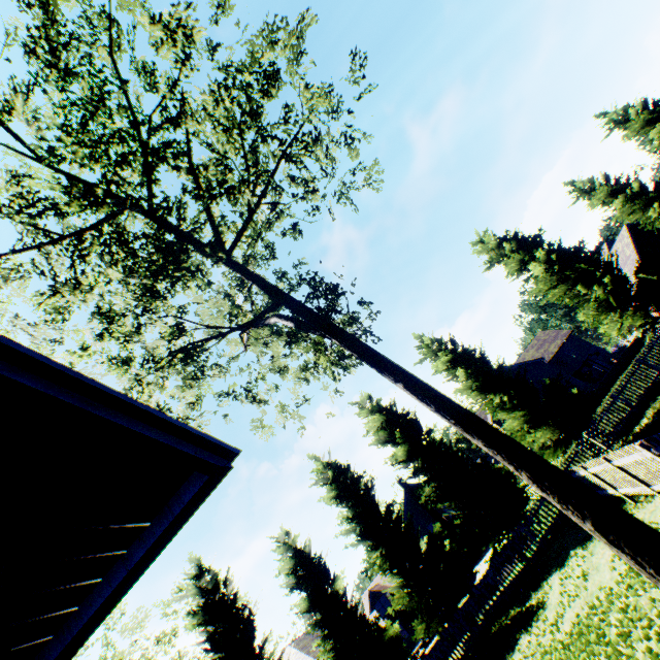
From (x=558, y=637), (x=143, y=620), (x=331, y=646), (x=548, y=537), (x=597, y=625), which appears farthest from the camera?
(x=143, y=620)

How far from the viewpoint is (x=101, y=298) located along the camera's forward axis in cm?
1345

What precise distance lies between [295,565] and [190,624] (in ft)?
22.7

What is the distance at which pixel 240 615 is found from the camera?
782 inches

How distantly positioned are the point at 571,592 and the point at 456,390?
13606 mm

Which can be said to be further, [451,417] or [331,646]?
[331,646]

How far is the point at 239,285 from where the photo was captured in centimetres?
1493

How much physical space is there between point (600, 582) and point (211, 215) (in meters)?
15.6

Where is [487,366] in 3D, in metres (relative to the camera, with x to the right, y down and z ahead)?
(10.28, 2.39, 21.58)

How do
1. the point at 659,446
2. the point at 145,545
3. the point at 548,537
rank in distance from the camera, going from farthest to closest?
the point at 548,537, the point at 659,446, the point at 145,545

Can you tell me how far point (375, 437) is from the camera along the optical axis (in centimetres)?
2227

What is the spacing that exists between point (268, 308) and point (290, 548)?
1709 cm

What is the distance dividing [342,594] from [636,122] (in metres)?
39.6

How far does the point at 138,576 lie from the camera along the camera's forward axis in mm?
2496

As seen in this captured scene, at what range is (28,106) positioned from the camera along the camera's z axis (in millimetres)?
11375

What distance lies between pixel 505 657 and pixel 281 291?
44.6ft

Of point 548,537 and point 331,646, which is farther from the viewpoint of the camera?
point 331,646

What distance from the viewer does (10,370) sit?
5.64 ft

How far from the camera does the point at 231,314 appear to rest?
14844mm

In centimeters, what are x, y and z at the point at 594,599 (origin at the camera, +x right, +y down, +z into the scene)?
(622, 634, 776)

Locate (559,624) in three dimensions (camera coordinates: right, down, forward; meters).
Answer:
(5.97, 7.66, 8.59)

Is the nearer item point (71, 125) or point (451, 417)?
point (451, 417)

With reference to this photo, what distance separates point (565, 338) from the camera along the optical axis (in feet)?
167
